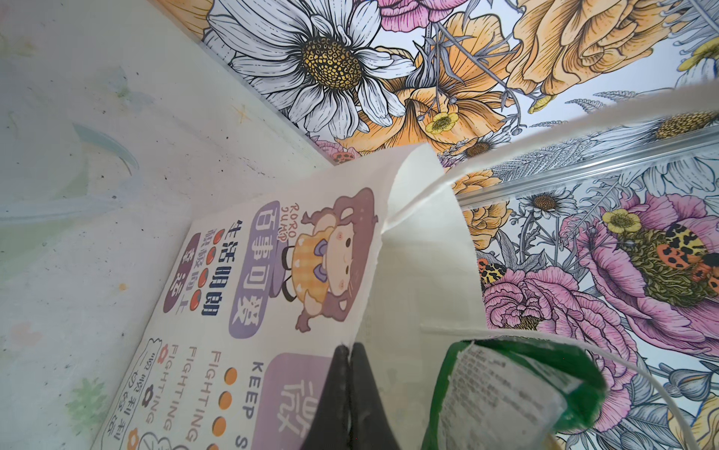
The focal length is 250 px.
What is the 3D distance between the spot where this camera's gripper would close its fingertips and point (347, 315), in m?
0.016

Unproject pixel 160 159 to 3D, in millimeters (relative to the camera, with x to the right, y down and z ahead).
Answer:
(-211, -60, 281)

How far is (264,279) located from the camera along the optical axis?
0.512ft

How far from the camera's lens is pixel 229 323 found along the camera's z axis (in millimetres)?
160

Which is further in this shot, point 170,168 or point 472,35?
point 472,35

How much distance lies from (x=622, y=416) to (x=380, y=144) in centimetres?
73.5

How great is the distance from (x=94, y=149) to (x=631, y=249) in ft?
3.139

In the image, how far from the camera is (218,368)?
149 mm

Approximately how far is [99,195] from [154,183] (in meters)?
0.048

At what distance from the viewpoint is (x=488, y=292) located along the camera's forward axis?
0.704 m

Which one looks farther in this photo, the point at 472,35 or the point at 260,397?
the point at 472,35

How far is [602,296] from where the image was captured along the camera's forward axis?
22.91 inches

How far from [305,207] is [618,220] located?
2.639 feet

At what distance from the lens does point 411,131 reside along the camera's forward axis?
55.1 centimetres

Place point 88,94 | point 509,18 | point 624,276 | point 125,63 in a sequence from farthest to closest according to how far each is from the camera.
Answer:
point 624,276 → point 509,18 → point 125,63 → point 88,94

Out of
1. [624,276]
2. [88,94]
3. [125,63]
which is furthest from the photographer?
[624,276]

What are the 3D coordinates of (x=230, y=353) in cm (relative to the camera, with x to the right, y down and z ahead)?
(-7.0, 7.4, 14.8)

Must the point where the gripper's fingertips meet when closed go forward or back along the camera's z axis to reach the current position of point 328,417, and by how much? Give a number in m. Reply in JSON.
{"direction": "back", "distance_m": 0.031}

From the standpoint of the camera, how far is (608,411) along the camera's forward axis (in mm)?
531

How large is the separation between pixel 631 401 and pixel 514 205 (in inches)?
17.87

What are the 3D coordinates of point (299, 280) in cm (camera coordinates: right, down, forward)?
(-2.8, 3.1, 13.6)

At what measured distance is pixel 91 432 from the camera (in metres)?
0.196

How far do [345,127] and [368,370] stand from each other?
1.672ft

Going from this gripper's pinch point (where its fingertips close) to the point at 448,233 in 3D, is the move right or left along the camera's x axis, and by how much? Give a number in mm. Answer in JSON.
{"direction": "right", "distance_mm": 88}

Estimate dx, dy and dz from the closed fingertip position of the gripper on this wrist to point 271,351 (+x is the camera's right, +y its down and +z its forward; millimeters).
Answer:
(-39, 12, 34)

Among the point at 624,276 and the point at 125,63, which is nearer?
the point at 125,63

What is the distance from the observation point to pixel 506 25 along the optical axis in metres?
0.367
